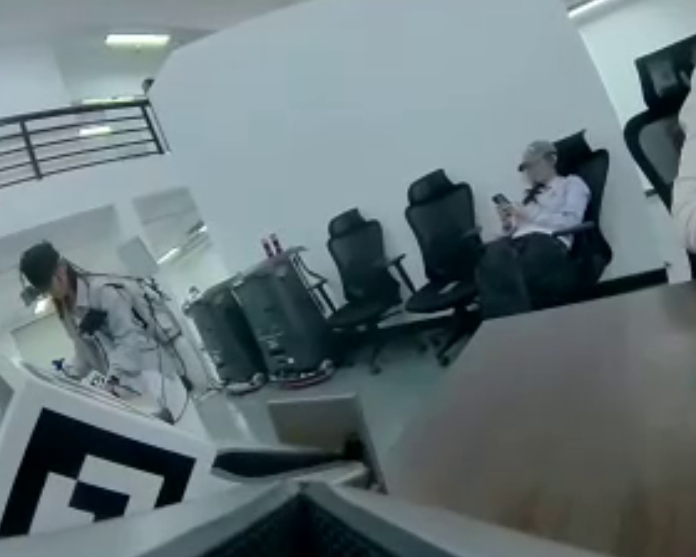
Ranking the point at (58, 11) and the point at (451, 381) by depth, the farther comes out as the point at (58, 11).
When the point at (354, 83) and the point at (284, 230) are compared by camera distance, the farther is the point at (284, 230).
Between the point at (279, 152) and the point at (550, 453), the nearer to the camera turns out to be the point at (550, 453).
From the point at (451, 381) to the point at (550, 453) it is 0.2 metres.
In camera coordinates, the point at (259, 43) has a depth of 3.0 metres.
